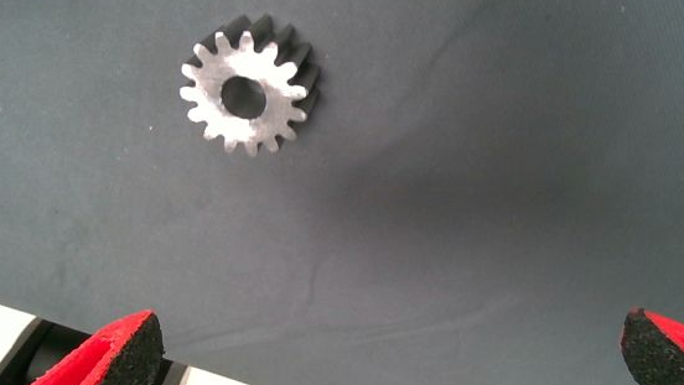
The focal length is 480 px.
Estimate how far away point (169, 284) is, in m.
0.24
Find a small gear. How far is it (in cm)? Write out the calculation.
Pixel: (253, 78)
Edges: (193, 50), (306, 117)
Span in pixels = sqrt((306 - 193)**2 + (117 - 50)**2) = 131 px
Actual span ~ 4.0 cm
Distance = focal length * actual span / span in pixels = 480 * 4.0 / 131 = 14.7 cm
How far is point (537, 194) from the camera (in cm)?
19.0
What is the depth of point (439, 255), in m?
0.21
